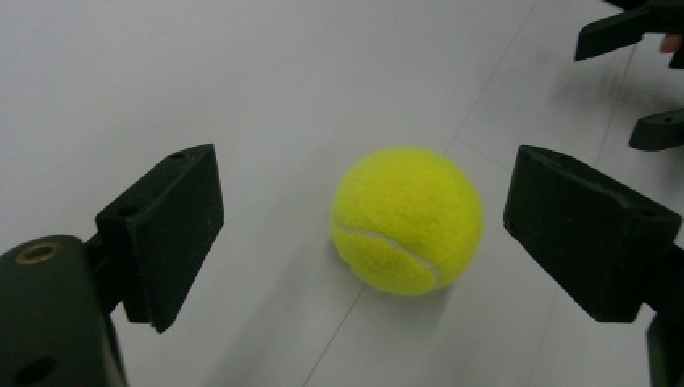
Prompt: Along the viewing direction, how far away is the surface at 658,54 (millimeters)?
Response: ~316mm

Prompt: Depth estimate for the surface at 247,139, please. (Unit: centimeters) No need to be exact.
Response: ~20cm

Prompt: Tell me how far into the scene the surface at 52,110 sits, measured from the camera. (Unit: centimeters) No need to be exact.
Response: ~19cm

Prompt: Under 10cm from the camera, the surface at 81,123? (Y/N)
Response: N

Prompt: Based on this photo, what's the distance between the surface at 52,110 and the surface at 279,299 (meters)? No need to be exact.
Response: ~0.16m

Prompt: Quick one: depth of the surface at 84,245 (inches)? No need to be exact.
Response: ~3in

